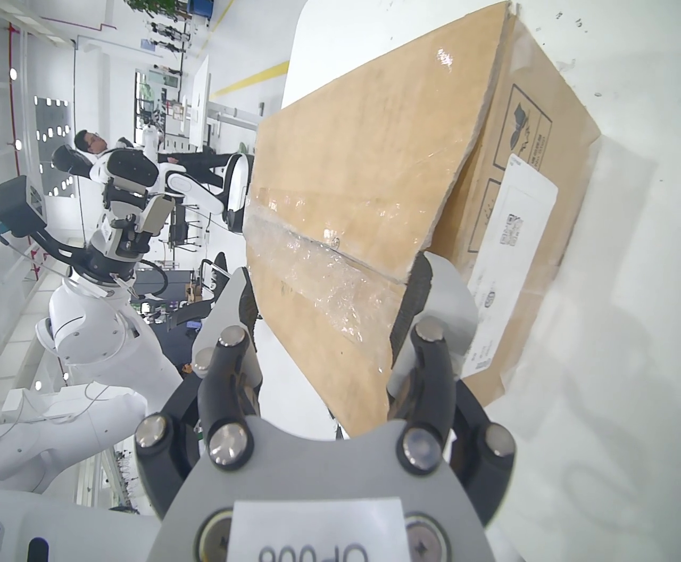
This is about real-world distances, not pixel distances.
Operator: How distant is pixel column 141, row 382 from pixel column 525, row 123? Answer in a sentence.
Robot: As the crow flies, pixel column 525, row 123 to pixel column 141, row 382 is 60.4 cm.
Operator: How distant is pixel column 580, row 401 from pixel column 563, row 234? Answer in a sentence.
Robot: As the crow flies, pixel column 563, row 234 to pixel column 580, row 401 is 13.1 cm.
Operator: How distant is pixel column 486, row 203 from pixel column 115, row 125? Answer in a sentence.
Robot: As the crow flies, pixel column 115, row 125 to pixel column 486, row 203 is 763.9 cm.
